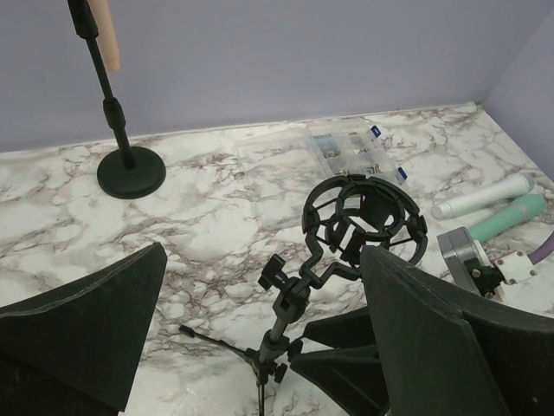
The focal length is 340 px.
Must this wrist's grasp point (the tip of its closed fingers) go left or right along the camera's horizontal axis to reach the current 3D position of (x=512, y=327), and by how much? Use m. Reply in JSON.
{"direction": "right", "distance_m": 0.047}

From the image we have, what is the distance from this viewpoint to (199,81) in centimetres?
59.3

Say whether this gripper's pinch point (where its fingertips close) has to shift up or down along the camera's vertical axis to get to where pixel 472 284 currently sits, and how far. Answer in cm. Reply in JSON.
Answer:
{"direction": "down", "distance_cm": 3.2}

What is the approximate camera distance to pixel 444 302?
84mm

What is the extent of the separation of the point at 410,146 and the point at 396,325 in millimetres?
697

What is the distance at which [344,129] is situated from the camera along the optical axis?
0.720m

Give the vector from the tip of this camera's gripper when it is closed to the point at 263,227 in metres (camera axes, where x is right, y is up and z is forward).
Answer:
(-0.019, -0.006, 0.408)

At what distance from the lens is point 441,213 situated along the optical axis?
610 millimetres

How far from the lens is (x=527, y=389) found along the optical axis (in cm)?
5.6

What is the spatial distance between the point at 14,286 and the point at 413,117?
2.694ft

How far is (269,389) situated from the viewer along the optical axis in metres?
0.420

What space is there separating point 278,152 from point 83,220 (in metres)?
0.357

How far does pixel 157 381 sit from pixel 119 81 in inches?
17.95

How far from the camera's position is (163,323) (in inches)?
17.59

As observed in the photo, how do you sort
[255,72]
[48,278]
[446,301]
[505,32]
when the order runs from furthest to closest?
[505,32], [255,72], [48,278], [446,301]

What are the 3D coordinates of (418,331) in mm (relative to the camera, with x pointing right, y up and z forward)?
(37, -32, 90)

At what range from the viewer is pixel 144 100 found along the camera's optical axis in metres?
0.591

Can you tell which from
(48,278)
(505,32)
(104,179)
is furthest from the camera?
(505,32)

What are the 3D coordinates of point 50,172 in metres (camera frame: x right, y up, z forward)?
(-0.382, 0.067, 0.561)

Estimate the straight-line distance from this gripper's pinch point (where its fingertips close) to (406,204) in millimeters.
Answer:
155

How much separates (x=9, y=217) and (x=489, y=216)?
2.609 feet

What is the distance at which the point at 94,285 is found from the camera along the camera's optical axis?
9.6cm

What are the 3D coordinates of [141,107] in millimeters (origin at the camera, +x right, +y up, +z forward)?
(-245, 186, 598)

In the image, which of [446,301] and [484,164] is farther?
[484,164]

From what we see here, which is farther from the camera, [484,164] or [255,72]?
[484,164]

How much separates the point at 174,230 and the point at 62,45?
0.310 m

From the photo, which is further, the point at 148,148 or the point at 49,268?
the point at 148,148
